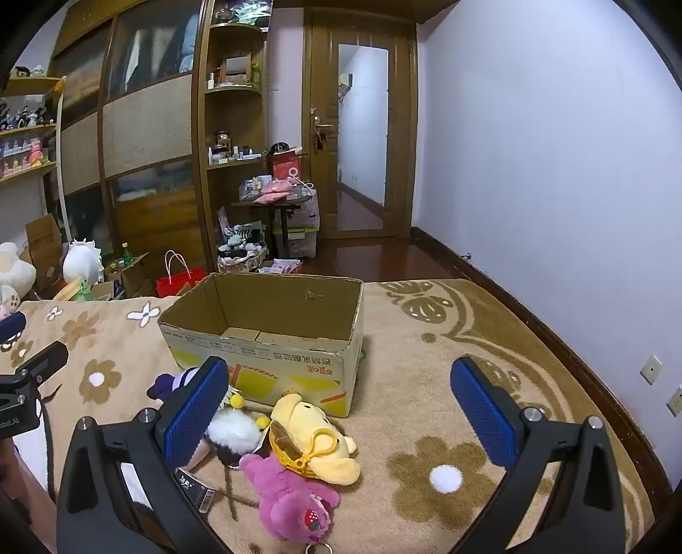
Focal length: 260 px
Estimate the extra distance from the camera to the spot at pixel [142, 281] compared with the white fluffy plush seen at [232, 430]. No need to be exact. Reply in plain English.
Just about 895 mm.
Would you say the yellow plush seen at [313, 442] lies more than 90 mm from where the camera is? Answer yes or no.
Yes
From where this photo was taken, how far away is the magenta bear seen at [290, 494]? No need to be exact. Reply in plain English.
It's roughly 170 mm from the lens.
how far away is the spot at pixel [226, 431] from the camera in this shot
No need to be exact. Reply in plain English.
About 218 mm from the camera.
Tell me the distance between the camera and the spot at pixel [197, 261]. No need to be exact. Reply in plain English.
The depth is 1425 mm.
